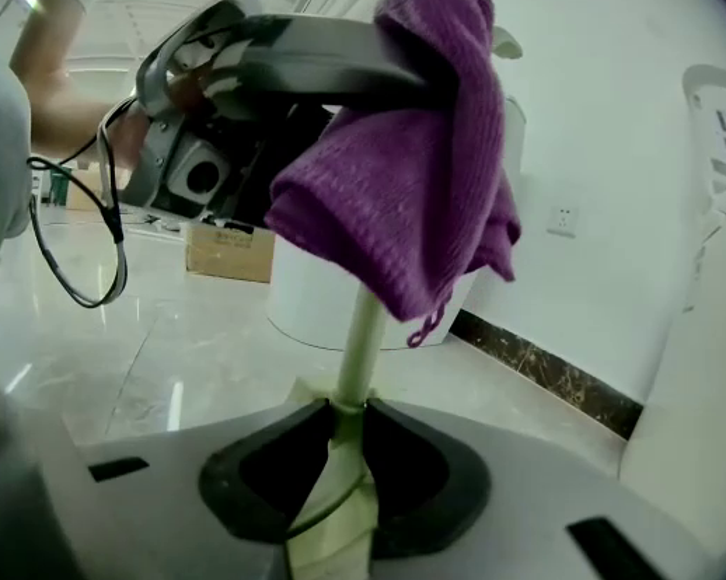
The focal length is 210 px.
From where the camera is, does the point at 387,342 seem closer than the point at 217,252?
Yes

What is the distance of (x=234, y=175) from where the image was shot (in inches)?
4.46

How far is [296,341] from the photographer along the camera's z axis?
37.3 cm

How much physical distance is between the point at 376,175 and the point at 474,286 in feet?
2.31

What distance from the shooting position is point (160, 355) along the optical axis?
0.20m

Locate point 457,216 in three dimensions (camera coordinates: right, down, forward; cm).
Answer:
(3.6, -2.8, 7.6)

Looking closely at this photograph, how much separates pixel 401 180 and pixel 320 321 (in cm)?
32.4

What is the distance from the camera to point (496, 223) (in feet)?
0.32

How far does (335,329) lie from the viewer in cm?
37.7

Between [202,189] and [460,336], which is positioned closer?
[202,189]

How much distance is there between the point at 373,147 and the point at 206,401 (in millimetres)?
271

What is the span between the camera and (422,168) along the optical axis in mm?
74

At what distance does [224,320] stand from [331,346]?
0.21 m

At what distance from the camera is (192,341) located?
0.855ft

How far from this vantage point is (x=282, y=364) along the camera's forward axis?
0.29m

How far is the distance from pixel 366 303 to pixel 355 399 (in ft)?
0.14

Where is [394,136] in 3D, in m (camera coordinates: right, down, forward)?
(0.013, -0.060, 0.073)

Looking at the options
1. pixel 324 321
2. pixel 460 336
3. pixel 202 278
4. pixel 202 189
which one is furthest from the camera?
pixel 460 336

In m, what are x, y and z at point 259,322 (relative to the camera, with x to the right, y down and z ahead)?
(-0.209, 0.067, 0.394)

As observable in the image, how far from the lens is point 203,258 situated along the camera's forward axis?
530 millimetres

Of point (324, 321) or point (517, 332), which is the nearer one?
point (324, 321)

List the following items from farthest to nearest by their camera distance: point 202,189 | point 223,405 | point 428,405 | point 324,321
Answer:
point 324,321, point 428,405, point 223,405, point 202,189

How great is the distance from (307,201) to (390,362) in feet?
1.26
